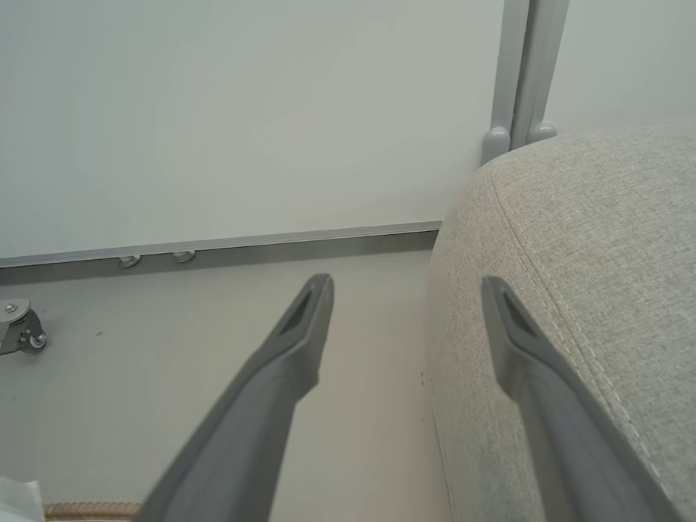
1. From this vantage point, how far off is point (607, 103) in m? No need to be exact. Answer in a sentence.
The camera is separated from point (607, 103) by 0.50 m.
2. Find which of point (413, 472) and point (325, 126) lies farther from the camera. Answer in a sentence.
For point (413, 472) versus point (325, 126), the deeper object is point (325, 126).
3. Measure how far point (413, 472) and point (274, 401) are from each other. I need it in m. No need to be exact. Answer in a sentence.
Measured point to point, point (413, 472) and point (274, 401) are 0.43 m apart.
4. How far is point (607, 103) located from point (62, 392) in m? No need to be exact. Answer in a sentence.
The distance of point (607, 103) from point (62, 392) is about 0.92 m.
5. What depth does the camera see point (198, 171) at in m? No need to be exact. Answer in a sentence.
The range from the camera to point (198, 171) is 0.61 m.
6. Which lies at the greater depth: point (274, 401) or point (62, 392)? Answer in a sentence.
Comparing how far point (274, 401) and point (62, 392) are from the camera, the farther is point (62, 392).
